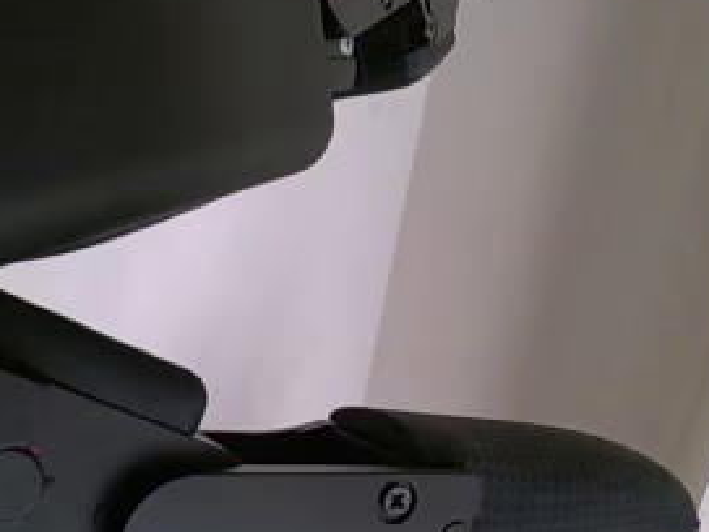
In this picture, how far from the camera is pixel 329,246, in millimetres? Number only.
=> 501
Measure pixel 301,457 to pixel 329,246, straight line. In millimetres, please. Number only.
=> 406
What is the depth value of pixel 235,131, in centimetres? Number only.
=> 8.4
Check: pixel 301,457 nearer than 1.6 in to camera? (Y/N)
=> N
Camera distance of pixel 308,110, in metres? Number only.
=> 0.094
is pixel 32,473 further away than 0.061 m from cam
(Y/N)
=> Y
